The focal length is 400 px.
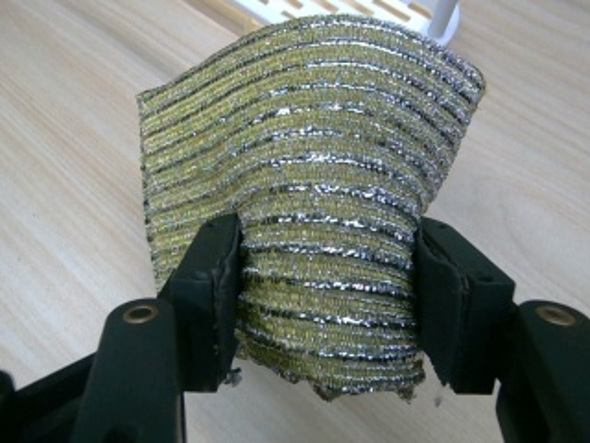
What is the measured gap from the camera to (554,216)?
0.177 metres

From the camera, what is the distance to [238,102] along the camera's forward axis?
0.320ft

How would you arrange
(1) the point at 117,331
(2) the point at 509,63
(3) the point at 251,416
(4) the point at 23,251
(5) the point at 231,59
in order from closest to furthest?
(1) the point at 117,331 → (5) the point at 231,59 → (3) the point at 251,416 → (4) the point at 23,251 → (2) the point at 509,63

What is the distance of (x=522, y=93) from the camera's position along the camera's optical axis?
0.198m

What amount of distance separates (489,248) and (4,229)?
0.727ft

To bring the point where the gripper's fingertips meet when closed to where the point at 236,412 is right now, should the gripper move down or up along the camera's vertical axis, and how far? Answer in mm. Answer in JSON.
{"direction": "down", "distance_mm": 68}

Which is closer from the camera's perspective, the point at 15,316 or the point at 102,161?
the point at 15,316

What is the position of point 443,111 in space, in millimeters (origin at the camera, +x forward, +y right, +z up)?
(97, 36, 27)

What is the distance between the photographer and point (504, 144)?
0.190m

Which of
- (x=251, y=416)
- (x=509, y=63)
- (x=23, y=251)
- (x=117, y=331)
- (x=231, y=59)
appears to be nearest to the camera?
(x=117, y=331)

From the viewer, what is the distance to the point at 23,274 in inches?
7.00

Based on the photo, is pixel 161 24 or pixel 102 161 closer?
pixel 102 161

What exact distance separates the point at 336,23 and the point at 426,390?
0.135m

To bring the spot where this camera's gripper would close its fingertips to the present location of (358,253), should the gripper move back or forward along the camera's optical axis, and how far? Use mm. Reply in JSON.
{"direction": "back", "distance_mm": 30}

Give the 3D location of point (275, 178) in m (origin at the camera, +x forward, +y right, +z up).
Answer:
(0.089, -0.004, 0.010)

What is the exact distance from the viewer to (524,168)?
185 millimetres

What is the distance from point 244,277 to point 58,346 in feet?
0.412

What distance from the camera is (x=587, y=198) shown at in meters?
0.179

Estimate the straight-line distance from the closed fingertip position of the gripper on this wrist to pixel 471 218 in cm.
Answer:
9.7

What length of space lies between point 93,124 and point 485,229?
0.645ft

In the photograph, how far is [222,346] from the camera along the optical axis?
0.250ft

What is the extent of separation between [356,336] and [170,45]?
199 mm

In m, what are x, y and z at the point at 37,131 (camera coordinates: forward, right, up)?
(0.204, -0.133, 0.046)

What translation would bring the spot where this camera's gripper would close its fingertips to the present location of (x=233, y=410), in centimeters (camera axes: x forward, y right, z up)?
(4.3, -3.1, -6.8)

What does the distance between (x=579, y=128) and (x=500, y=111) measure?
36mm

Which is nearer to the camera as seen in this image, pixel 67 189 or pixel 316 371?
pixel 316 371

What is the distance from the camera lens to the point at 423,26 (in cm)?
18.5
